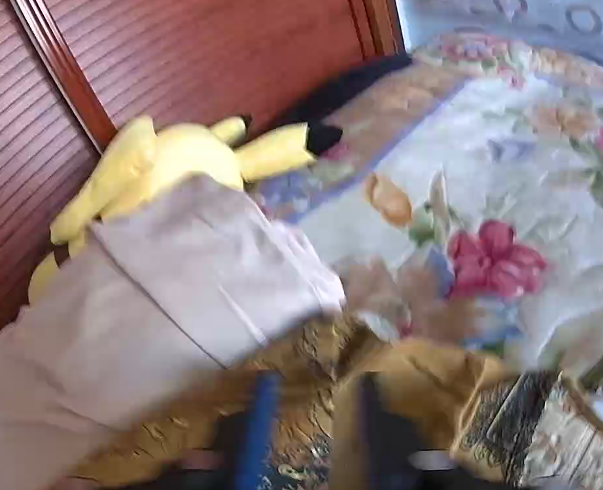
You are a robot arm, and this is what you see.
Which has the lower depth value, the floral bedspread @ (580, 176) or point (343, 453)? Answer in JSON. -> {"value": "point (343, 453)"}
Range to point (450, 121), in cm? Answer in JSON. -> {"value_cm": 72.2}
Which would the camera see as farther away: point (342, 449) or point (492, 241)? Answer in JSON. -> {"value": "point (492, 241)"}
what depth is point (401, 255) at
Report lengths in cm. Answer in JSON. -> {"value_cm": 55.4}
